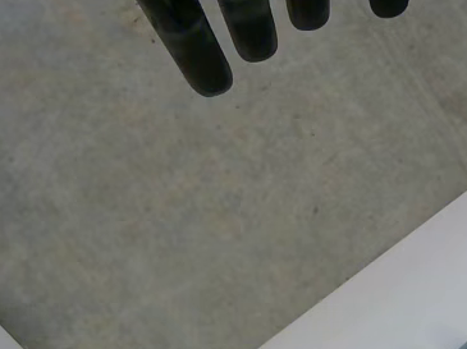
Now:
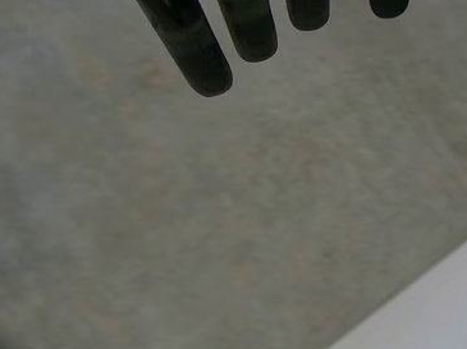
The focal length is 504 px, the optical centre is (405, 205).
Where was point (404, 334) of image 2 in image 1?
[393, 284]
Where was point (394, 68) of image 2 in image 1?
[383, 22]
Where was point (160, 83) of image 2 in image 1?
[144, 32]
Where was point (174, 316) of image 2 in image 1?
[162, 269]
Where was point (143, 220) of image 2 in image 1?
[129, 172]
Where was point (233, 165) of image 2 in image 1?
[220, 118]
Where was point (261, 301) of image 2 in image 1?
[250, 255]
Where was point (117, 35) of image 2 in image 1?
out of view
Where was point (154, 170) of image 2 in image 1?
[139, 122]
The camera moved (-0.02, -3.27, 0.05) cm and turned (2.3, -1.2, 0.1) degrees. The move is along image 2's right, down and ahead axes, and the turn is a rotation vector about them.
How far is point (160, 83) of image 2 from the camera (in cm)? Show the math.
Match in image 1: (144, 32)
Lens distortion: small
Without the rotation = (144, 32) rotated by (-2.3, 1.2, -0.1) degrees = (160, 56)
Shift in y = 56 − 83 = -27 px
Pixels from centre = 56 − 205 = -149 px
Depth = (focal length × move down − pixels from centre × move ahead) / shift = (504 × (-3.27) − (-149) × 0.05) / (-27) = (-1648.08 − (-7.45)) / (-27) = -1640.63 / (-27) = 60.8 cm
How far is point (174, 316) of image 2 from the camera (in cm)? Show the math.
Match in image 1: (162, 269)
Lens distortion: small
Without the rotation = (162, 269) rotated by (-2.3, 1.2, -0.1) degrees = (174, 289)
Shift in y = 289 − 316 = -27 px
Pixels from centre = 289 − 205 = 84 px
Depth = (focal length × move down − pixels from centre × move ahead) / shift = (504 × (-3.27) − 84 × 0.05) / (-27) = (-1648.08 − 4.2) / (-27) = -1652.28 / (-27) = 61.2 cm
